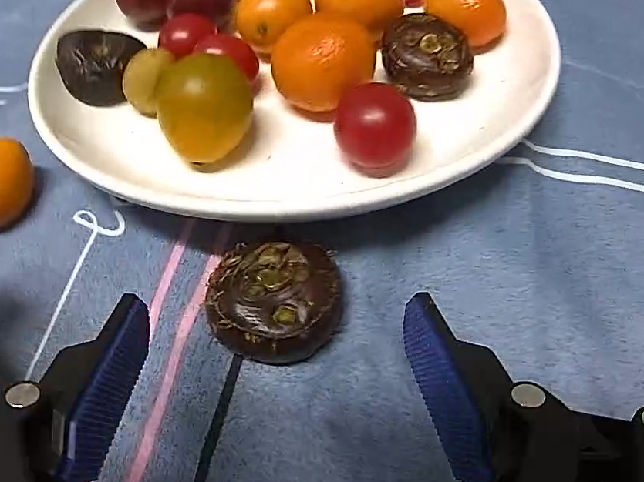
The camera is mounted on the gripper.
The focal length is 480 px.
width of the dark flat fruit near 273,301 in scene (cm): 4.2
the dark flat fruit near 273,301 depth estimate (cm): 13.5
